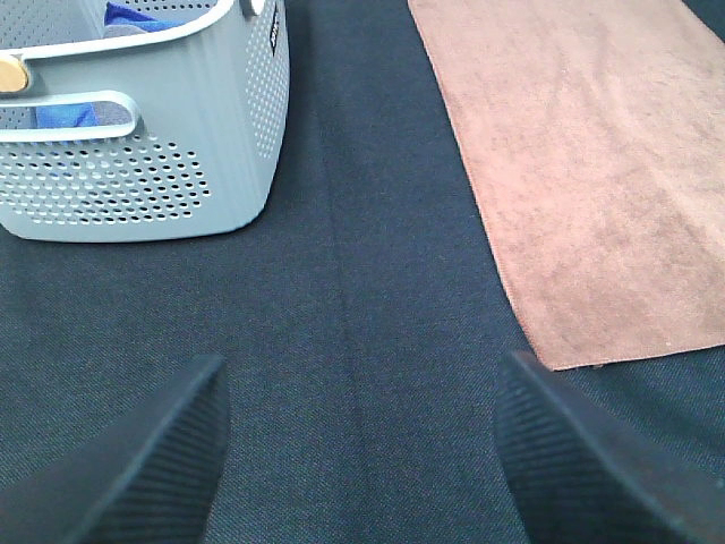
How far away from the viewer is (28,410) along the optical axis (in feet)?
1.25

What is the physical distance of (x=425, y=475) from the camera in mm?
341

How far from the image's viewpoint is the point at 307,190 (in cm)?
50.4

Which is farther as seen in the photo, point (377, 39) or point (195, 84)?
point (377, 39)

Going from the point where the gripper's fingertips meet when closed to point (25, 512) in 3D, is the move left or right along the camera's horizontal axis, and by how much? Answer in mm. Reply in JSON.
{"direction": "left", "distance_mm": 38}

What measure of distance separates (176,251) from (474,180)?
266 millimetres

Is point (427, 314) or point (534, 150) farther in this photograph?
point (534, 150)

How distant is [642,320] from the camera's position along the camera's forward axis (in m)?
0.41

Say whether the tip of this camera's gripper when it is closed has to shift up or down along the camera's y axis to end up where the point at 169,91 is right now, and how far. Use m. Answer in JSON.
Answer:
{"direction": "up", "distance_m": 0.132}

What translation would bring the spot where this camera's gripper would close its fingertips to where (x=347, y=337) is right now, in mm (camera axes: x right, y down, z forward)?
(-10, 34, 284)

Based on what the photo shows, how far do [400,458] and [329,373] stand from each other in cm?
7.5

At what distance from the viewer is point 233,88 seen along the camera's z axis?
39.2 cm

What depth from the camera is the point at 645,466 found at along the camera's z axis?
0.250ft

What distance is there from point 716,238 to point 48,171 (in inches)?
20.22

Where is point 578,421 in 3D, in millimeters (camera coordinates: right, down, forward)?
(34, 27, 88)

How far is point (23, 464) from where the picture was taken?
0.36 meters

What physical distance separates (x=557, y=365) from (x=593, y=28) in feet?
1.48

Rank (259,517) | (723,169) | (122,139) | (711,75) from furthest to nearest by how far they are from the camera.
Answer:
(711,75) → (723,169) → (122,139) → (259,517)

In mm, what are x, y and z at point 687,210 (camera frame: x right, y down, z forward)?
(272, -31, 470)

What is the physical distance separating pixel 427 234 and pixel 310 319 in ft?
0.41

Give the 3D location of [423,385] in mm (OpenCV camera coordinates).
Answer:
(42, 94, 379)

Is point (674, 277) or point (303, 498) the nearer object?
point (303, 498)

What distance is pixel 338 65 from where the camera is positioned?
629 mm

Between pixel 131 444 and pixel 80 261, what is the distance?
0.43m

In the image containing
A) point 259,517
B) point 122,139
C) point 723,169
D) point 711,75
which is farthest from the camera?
point 711,75

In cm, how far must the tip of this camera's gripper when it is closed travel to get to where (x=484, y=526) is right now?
24.8

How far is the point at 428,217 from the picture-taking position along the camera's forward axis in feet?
1.57
